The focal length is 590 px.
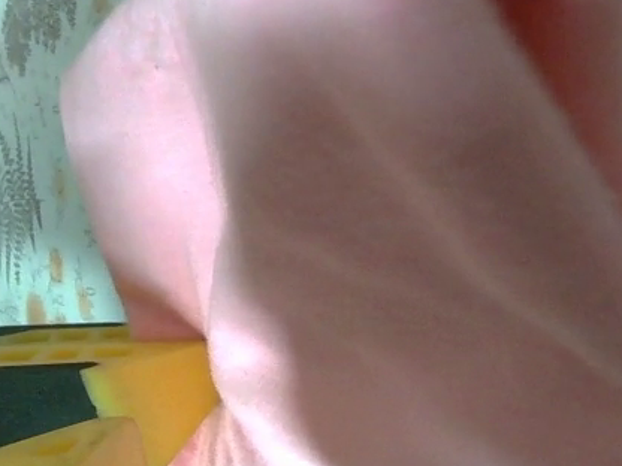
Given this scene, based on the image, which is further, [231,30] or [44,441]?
[231,30]

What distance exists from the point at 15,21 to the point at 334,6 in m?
0.279

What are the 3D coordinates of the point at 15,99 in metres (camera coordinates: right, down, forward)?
(-0.160, -0.073, 0.328)

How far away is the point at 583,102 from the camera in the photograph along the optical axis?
0.081 meters

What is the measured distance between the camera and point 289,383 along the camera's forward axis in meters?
0.105

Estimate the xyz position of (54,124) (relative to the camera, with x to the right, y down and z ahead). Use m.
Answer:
(-0.120, -0.051, 0.283)

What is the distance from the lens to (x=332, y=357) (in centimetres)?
10.2

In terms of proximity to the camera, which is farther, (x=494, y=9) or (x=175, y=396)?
(x=175, y=396)

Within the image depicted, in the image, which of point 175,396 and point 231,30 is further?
point 175,396

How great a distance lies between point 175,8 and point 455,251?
0.266 ft

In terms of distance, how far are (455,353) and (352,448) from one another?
2.5cm

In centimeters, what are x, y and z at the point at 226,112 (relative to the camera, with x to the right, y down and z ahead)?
(-1.6, -2.4, 11.6)

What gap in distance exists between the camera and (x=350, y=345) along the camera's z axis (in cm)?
10.0

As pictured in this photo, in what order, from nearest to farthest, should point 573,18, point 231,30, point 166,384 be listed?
point 573,18 → point 231,30 → point 166,384

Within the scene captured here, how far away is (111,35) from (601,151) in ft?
0.381

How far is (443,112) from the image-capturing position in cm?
8.9

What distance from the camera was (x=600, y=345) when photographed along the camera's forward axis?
3.15 inches

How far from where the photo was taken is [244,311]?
0.362 feet

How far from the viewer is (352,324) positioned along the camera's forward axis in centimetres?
10.0

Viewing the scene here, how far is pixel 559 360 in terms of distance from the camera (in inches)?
3.24

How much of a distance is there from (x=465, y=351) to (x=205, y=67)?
0.076 metres

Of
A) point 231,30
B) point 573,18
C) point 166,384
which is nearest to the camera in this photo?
point 573,18
